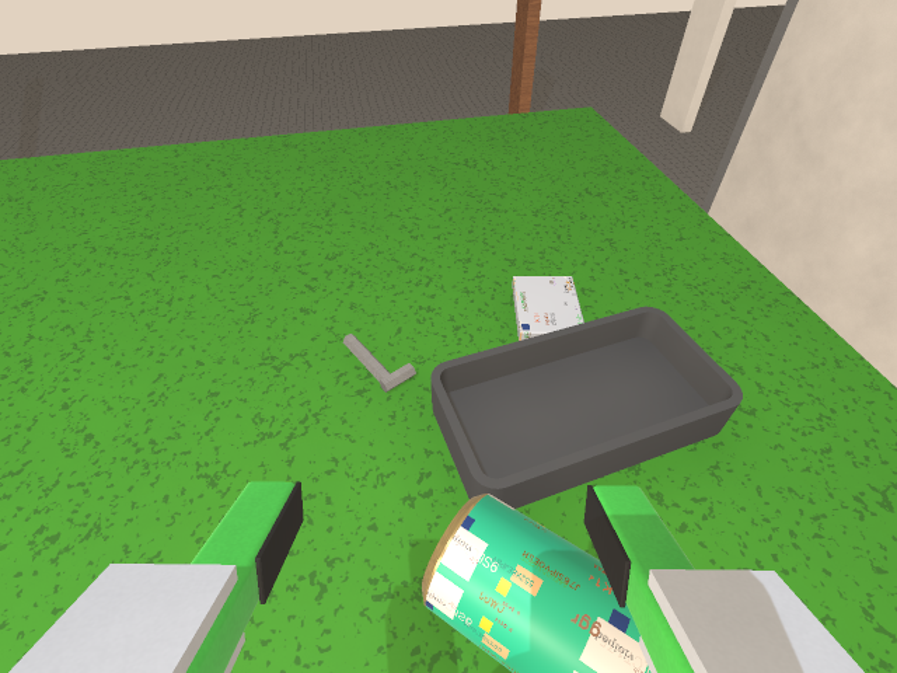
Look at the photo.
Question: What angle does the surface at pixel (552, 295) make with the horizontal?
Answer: 0 deg

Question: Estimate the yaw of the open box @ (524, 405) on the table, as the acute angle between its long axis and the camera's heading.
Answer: 71 deg

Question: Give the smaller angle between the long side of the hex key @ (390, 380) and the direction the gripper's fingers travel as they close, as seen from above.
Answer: 51 deg

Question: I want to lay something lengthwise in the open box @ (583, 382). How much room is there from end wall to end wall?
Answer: 15 cm

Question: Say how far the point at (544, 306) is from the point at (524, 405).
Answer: 9 cm

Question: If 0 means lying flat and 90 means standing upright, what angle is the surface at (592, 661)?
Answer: 31 deg

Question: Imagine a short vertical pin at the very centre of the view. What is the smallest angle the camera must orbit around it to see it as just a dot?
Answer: 44 deg

